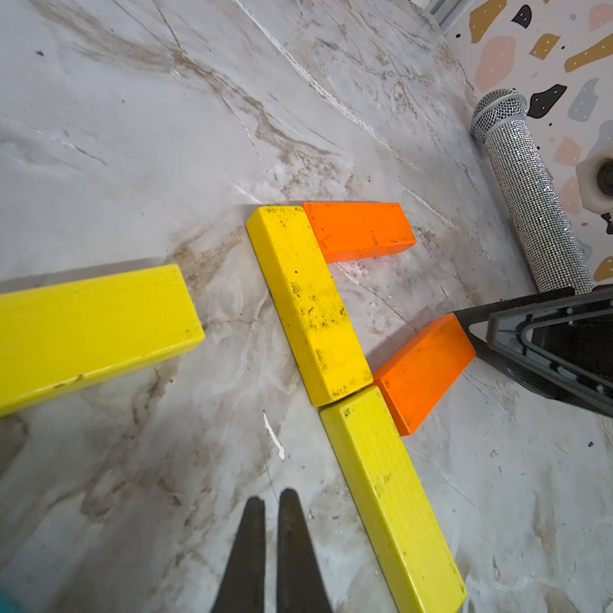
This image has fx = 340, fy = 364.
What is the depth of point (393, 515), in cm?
13.9
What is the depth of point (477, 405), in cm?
21.9
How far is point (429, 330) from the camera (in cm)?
19.9
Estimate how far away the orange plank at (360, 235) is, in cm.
19.7
